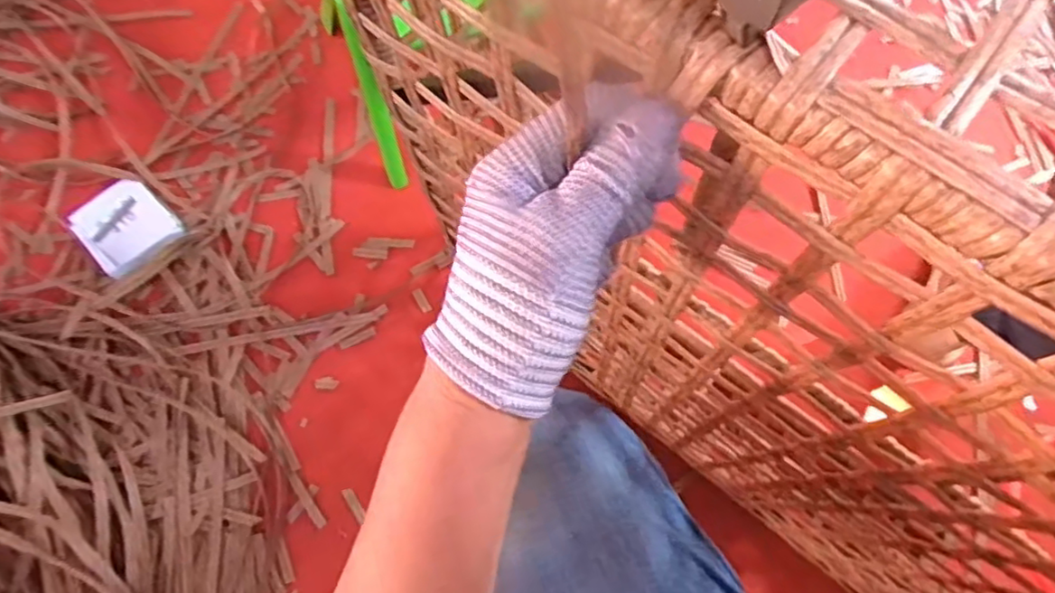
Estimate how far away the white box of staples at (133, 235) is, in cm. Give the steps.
Edges: (87, 252), (159, 200)
True size ≈ 11.9 cm
Apparent size = √((159 - 87)² + (252 - 200)²) = 89 px
Focal length ≈ 640 px
Distance from the camera = focal length × true size / apparent size = 640 × 11.9 / 89 = 85.6 cm
